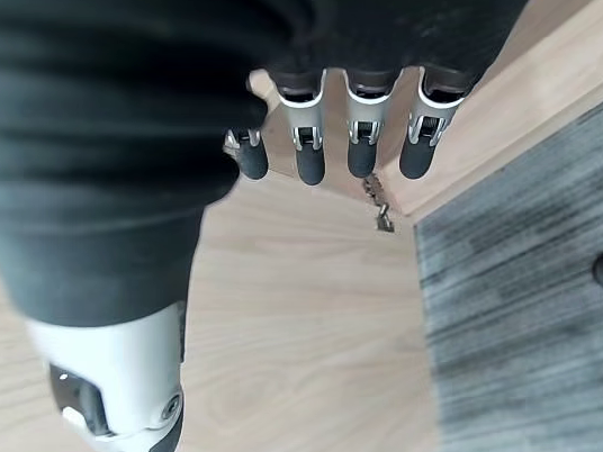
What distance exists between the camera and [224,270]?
0.340 metres

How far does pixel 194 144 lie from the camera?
0.210 ft

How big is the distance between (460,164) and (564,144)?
0.492 feet

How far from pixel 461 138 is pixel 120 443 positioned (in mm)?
644

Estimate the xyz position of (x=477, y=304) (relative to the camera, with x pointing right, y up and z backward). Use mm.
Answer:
(310, -139, -625)

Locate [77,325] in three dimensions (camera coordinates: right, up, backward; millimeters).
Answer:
(-44, -19, -67)

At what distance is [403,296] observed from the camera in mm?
604

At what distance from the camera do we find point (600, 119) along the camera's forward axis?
55.6 cm

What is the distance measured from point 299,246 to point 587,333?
0.459 meters

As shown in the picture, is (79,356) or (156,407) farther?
(156,407)

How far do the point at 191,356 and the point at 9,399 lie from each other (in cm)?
12.3

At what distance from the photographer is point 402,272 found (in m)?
0.624

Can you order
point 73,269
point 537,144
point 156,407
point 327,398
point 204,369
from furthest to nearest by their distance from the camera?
point 537,144, point 327,398, point 204,369, point 156,407, point 73,269

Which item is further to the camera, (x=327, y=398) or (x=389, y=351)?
(x=389, y=351)

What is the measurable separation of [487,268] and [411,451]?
1.077 ft

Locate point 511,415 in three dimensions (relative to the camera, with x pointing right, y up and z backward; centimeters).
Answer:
(34.4, -31.1, -56.9)

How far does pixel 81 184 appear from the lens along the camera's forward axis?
5.4 cm

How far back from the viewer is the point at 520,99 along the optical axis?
0.570 m

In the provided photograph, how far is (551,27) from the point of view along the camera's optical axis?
521 mm

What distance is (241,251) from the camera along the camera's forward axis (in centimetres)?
36.0

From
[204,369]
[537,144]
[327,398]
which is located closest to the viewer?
[204,369]

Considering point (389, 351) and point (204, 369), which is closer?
point (204, 369)

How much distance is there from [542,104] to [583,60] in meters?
0.069
